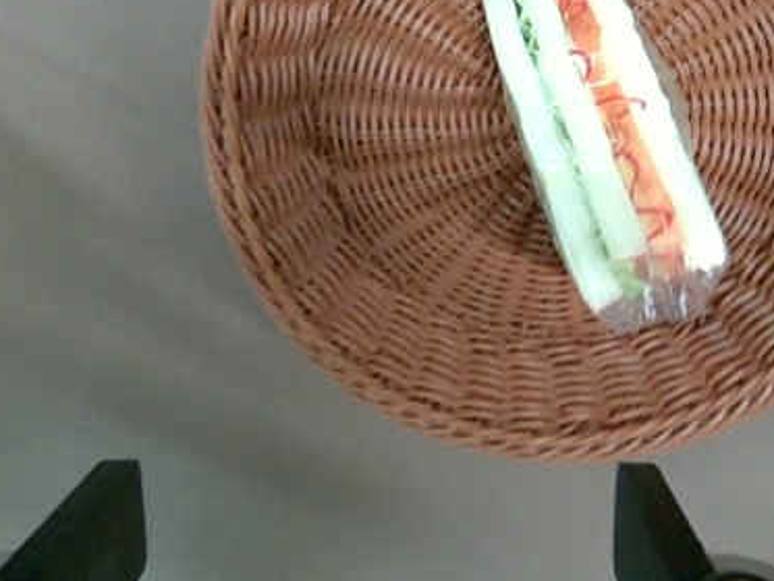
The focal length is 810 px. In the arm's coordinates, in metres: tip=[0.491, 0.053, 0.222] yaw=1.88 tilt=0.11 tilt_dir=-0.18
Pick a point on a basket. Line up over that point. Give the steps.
Basket: pixel (339, 121)
Where the gripper would land: (439, 211)
Gap right in the picture ≈ -0.045 m
Gap up in the picture ≈ 0.041 m
Picture right, in the arm's axes = (cos(yaw), sin(yaw)) = (cos(1.88), sin(1.88)) = (-0.304, 0.953)
Picture up, in the arm's axes = (-sin(yaw), cos(yaw)) = (-0.953, -0.304)
Move = gap right × picture right + gap up × picture up = -0.045 × (-0.304, 0.953) + 0.041 × (-0.953, -0.304) = (-0.025, -0.055) m
Goal = tip + move = (0.491, 0.053) + (-0.025, -0.055) = (0.466, -0.002) m
Distance to move = √((-0.025)² + (-0.055)²) = 0.060 m
Lined up before moving (within 0.02 m)? 0.060 ≥ 0.02, so no
